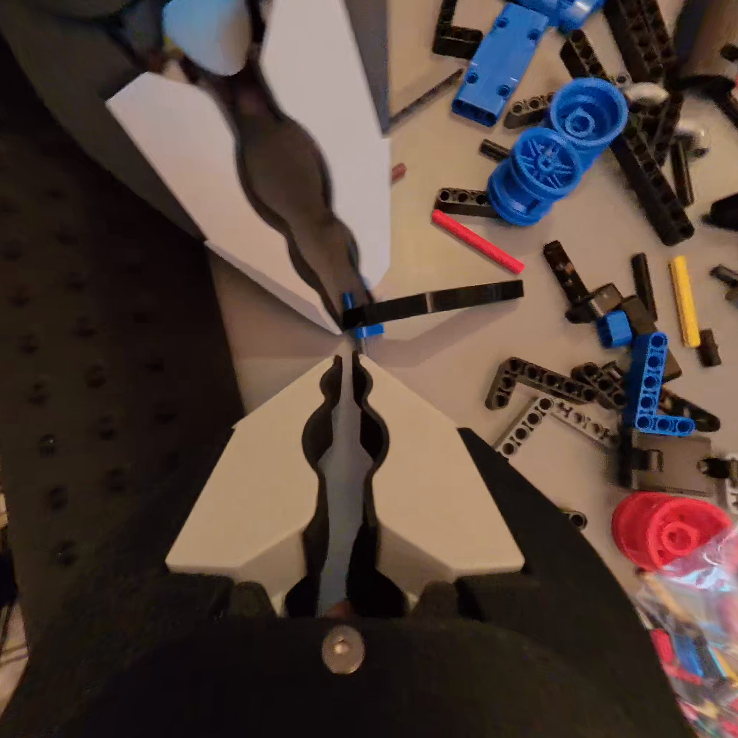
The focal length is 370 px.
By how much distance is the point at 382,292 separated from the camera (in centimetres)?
17.1

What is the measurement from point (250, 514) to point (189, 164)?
10.2 centimetres

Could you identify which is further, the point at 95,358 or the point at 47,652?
the point at 95,358

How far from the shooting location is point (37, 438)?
137 mm

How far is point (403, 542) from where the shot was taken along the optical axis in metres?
0.066

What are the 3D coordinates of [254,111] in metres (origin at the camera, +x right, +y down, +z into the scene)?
(-0.056, -0.123, 0.183)

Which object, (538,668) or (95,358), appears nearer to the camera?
(538,668)

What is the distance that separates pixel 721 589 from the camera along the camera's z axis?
126 mm

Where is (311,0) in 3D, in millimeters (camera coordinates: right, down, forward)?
(-15, -91, 98)

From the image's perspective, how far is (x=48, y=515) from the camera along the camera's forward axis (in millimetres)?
132

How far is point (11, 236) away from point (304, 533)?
0.617 ft

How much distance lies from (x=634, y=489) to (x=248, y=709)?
6.62 inches

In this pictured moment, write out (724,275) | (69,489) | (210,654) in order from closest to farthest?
(210,654), (69,489), (724,275)

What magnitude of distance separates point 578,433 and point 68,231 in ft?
0.765

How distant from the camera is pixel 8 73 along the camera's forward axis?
16.9 centimetres

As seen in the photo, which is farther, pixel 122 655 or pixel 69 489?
pixel 69 489

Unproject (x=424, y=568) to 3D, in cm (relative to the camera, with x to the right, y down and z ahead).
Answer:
(1.0, 3.6, 6.5)

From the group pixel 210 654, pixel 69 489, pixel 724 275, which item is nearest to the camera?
pixel 210 654

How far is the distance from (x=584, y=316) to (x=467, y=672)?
151mm

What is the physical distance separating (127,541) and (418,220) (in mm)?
167

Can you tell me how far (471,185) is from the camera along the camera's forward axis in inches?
7.18

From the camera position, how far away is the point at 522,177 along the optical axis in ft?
0.509

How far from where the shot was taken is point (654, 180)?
0.569ft
